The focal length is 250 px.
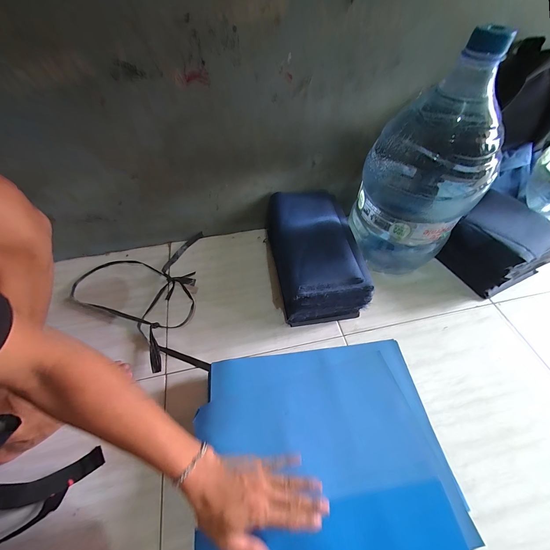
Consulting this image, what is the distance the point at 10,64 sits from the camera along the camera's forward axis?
1.374ft

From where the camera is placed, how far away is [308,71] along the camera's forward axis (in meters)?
0.478

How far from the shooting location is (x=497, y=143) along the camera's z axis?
1.407 ft

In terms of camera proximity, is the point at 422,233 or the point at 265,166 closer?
the point at 422,233

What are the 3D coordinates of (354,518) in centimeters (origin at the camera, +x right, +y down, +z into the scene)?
(11.5, 35.1, 36.4)

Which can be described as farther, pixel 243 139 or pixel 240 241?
pixel 240 241

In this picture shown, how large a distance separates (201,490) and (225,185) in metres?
0.604

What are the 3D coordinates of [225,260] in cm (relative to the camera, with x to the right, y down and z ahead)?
(-14.2, -4.2, 72.1)

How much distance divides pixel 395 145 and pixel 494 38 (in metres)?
0.171

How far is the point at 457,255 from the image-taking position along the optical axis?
625 mm

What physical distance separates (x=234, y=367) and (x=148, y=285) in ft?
1.159

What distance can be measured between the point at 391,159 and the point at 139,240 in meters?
0.676

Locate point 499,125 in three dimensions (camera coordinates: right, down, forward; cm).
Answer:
(38.3, -25.6, 43.2)

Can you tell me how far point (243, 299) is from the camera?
2.135 ft

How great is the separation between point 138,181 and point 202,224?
0.192 m

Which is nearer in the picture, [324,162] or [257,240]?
[324,162]

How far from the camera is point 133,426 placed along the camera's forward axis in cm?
29.1

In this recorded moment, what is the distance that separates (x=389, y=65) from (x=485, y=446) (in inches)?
29.65

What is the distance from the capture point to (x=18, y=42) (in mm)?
403

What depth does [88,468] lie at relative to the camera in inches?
17.28

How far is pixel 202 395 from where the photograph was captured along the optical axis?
50.9 centimetres
